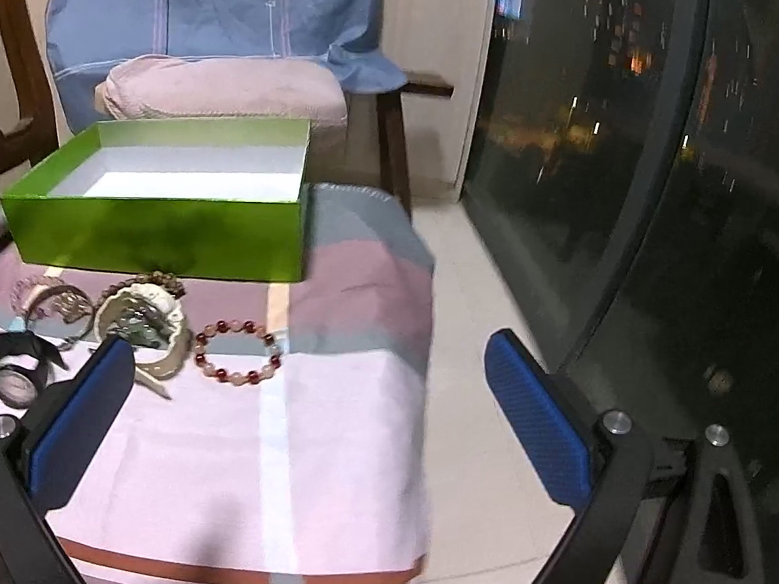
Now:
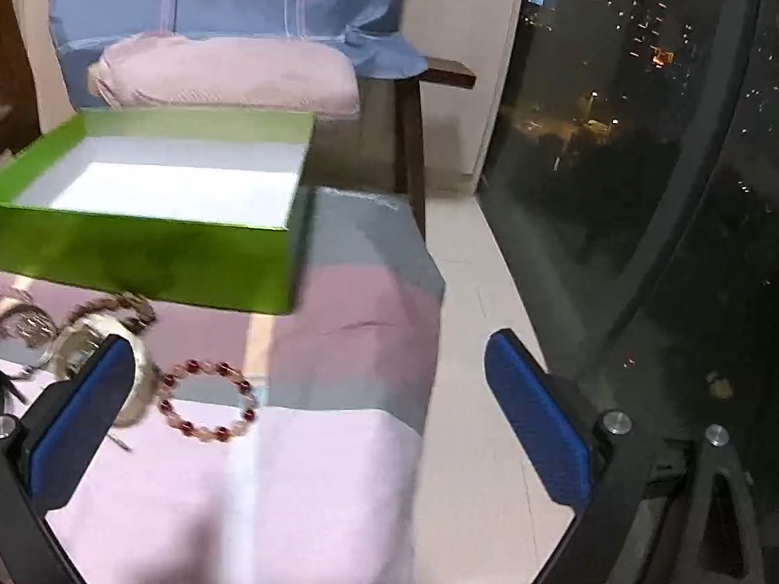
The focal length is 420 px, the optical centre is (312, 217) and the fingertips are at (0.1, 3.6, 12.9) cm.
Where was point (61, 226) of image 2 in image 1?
[88, 217]
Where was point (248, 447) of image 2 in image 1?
[276, 386]
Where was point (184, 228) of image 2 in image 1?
[206, 208]
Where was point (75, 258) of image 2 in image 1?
[103, 246]
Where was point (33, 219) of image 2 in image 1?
[65, 210]
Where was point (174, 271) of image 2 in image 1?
[195, 252]
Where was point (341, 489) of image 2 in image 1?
[360, 416]
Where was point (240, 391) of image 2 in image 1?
[265, 343]
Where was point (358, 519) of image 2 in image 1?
[378, 441]
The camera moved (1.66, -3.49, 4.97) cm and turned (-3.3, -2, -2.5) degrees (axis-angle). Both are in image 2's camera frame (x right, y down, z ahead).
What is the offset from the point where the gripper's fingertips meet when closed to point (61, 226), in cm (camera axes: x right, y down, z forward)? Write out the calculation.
Same point in image 1: (88, 217)
Lens distortion: too large to triangulate
Depth by eye ≈ 25.6 cm
Right of the camera ≈ -17.6 cm
Down from the camera ≈ 0.6 cm
From the fingertips = (right, down, depth) − fingertips = (-17.6, 0.6, 25.6) − (0.1, 3.6, 12.9) = (-17.7, -3.0, 12.7) cm
Between the fingers? no
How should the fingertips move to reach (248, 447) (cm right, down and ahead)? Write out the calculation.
Same point in image 1: (276, 386)
Lens distortion: too large to triangulate
Depth by eye ≈ 20.1 cm
Right of the camera ≈ -3.4 cm
Down from the camera ≈ 12.5 cm
From the fingertips = (right, down, depth) − fingertips = (-3.4, 12.5, 20.1) − (0.1, 3.6, 12.9) = (-3.5, 8.9, 7.2) cm
Between the fingers? no
